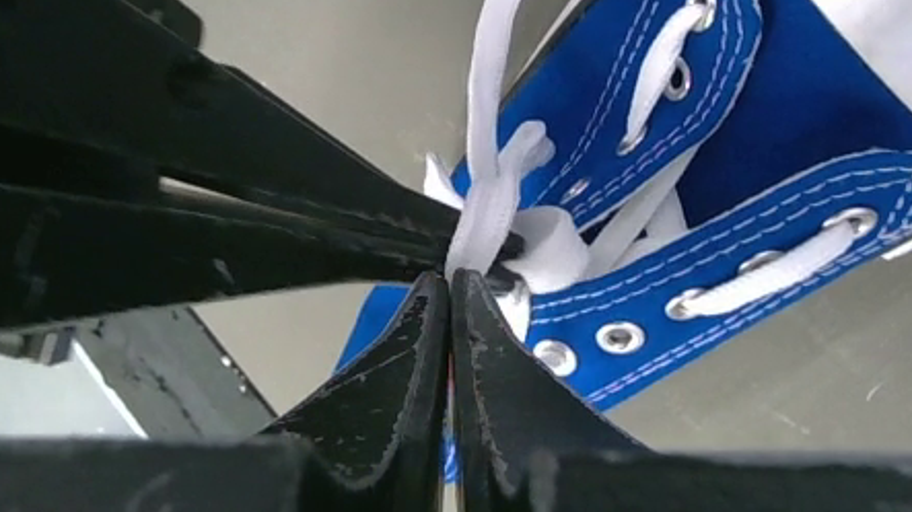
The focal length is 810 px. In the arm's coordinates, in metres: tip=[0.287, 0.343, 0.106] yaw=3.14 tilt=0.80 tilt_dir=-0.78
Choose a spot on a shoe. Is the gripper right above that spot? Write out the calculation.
Shoe: at (853, 31)
Spot straight below the gripper: (503, 254)
Gap right in the picture ≈ 0.053 m
Gap up in the picture ≈ 0.047 m
Picture right, in the arm's axes = (cos(yaw), sin(yaw)) = (cos(3.14), sin(3.14)) = (-1.000, 0.002)
Picture up, in the arm's axes = (-sin(yaw), cos(yaw)) = (-0.002, -1.000)
Move = gap right · picture right + gap up · picture up = 0.053 · (-1.000, 0.002) + 0.047 · (-0.002, -1.000) = (-0.053, -0.047) m
Target = tip + move = (0.287, 0.343) + (-0.053, -0.047) = (0.234, 0.296) m
Distance to move = √((-0.053)² + (-0.047)²) = 0.071 m
Lined up (within 0.02 m)? 0.071 ≥ 0.02, so no
